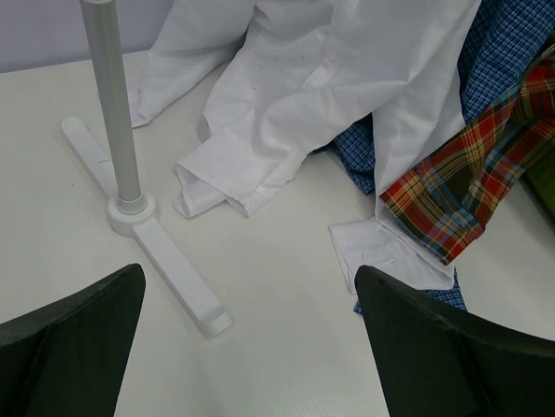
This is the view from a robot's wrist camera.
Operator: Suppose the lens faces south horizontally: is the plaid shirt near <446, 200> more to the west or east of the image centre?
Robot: west
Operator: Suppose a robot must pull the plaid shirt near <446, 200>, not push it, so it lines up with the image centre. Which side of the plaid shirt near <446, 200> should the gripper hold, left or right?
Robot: left
